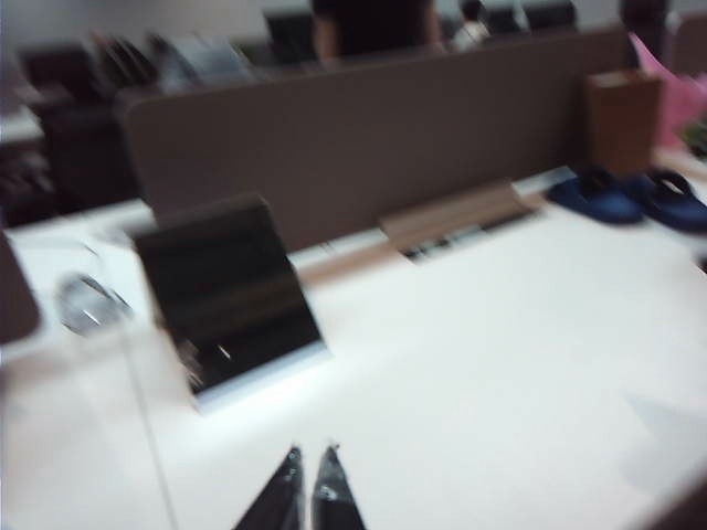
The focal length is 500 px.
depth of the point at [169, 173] 81.6 cm
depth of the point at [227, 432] 59.8 cm
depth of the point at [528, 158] 119.7 cm
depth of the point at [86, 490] 54.1 cm
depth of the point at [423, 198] 109.2 cm
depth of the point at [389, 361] 68.6 cm
